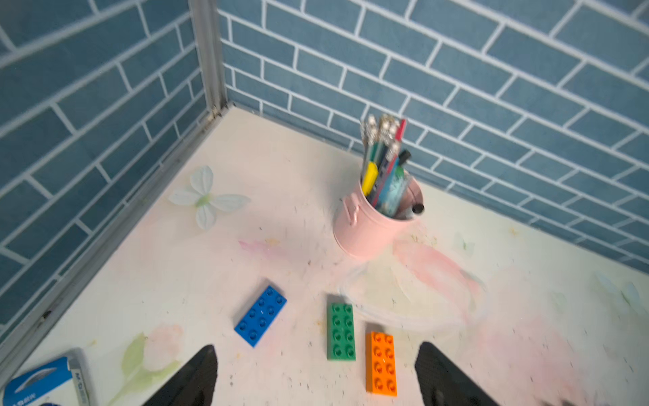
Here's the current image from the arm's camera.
| nearer of the pale floral tabletop near (281, 175) and the printed butterfly near (205, 199) | The printed butterfly |
| true distance the pale floral tabletop near (281, 175) to the printed butterfly near (205, 199) | 140 mm |
| dist the spot at (297, 362) to the spot at (72, 145) | 372 mm |
| nearer to lens (the spot at (72, 145) / the spot at (452, 149)) | The spot at (72, 145) |
| camera depth of the spot at (297, 362) | 289 mm |
| the spot at (221, 235) ↔ the spot at (452, 149) distance | 469 mm |
| the spot at (221, 235) depth estimate | 352 mm |
